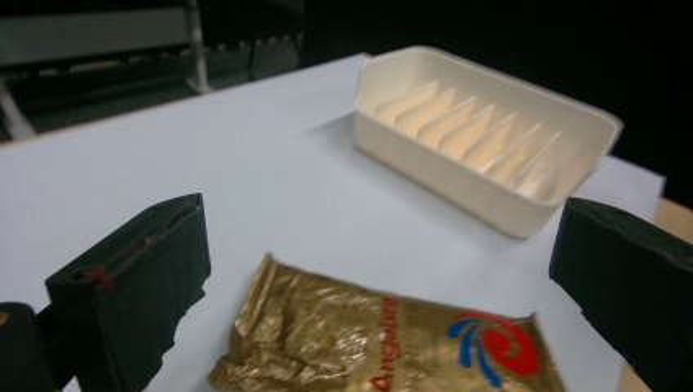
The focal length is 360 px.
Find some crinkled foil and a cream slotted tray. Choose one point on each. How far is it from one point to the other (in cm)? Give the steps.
Crinkled foil: at (327, 335), depth ≈ 20.4 cm
Cream slotted tray: at (497, 142), depth ≈ 37.2 cm
Offset in the image plane ≈ 21.8 cm
Depth offset = 37.2 − 20.4 = 16.8 cm
Total distance = √(offset in the image plane² + depth offset²) = √(21.8² + 16.8²) = 27.5 cm
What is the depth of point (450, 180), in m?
0.33
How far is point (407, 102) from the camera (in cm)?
38.2
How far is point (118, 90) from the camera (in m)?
1.75
